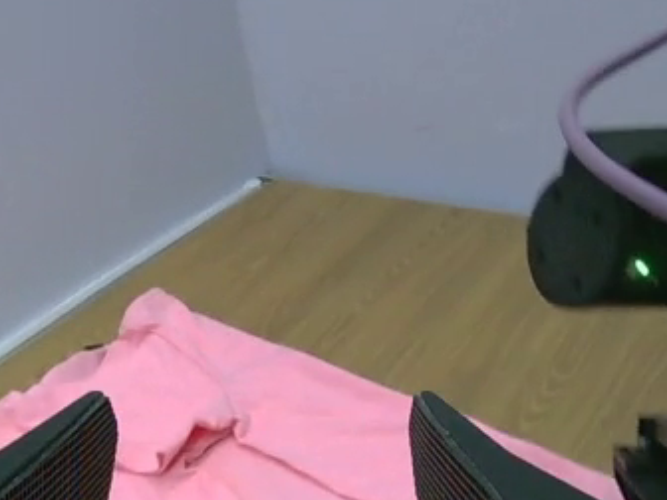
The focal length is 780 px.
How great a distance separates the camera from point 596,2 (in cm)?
77.7

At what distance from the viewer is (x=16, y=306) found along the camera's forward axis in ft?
2.760

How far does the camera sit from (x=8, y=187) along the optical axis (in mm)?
815

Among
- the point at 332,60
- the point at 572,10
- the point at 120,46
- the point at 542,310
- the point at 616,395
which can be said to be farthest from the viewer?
the point at 332,60

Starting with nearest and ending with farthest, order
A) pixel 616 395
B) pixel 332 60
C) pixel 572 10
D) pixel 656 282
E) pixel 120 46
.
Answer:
pixel 656 282 → pixel 616 395 → pixel 572 10 → pixel 120 46 → pixel 332 60

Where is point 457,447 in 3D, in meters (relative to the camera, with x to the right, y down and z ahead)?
(0.018, 0.029, 0.113)

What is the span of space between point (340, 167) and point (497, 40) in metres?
0.293

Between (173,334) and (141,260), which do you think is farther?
(141,260)

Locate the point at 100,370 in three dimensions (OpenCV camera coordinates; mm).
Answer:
(-224, 115, 729)

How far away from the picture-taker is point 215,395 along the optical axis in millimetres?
662

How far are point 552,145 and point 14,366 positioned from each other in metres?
0.617

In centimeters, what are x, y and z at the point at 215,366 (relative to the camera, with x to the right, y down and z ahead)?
(-11.0, 10.8, 71.1)

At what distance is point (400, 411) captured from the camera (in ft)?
2.043

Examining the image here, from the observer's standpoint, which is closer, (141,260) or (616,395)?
(616,395)

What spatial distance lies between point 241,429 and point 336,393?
87 mm

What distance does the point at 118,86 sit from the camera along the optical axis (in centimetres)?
91.0

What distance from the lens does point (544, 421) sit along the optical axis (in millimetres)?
592

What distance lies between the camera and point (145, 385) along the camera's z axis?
700mm

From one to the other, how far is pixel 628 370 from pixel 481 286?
18.0 cm

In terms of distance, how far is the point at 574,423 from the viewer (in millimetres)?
585

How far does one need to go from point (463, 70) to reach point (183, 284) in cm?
39.4

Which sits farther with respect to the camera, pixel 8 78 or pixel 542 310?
pixel 8 78

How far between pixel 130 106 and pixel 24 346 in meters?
0.311
